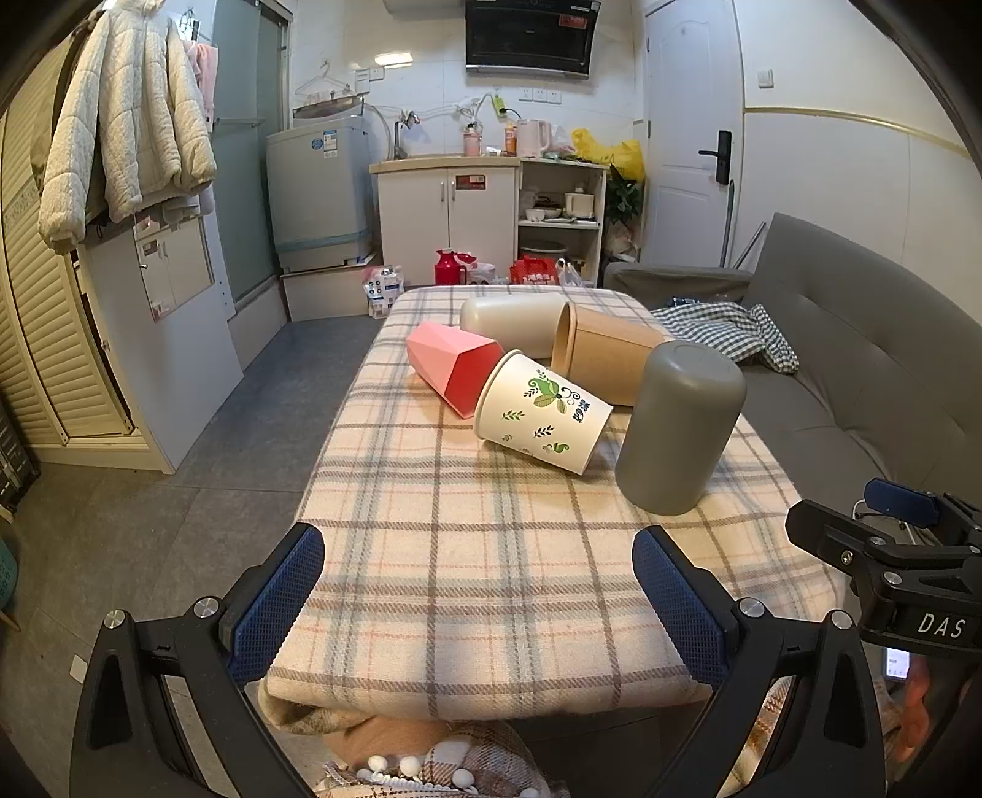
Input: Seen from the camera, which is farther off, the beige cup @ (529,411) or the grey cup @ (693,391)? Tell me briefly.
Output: I think the beige cup.
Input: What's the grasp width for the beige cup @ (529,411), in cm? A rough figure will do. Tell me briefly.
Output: My estimate is 6 centimetres.
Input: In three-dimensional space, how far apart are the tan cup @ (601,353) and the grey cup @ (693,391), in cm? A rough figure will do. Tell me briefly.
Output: Somewhere around 11 centimetres.
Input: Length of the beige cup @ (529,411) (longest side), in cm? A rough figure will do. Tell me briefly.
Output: It's about 8 centimetres long.
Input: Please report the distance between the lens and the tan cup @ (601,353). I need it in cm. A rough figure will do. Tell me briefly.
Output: About 29 centimetres from the camera.
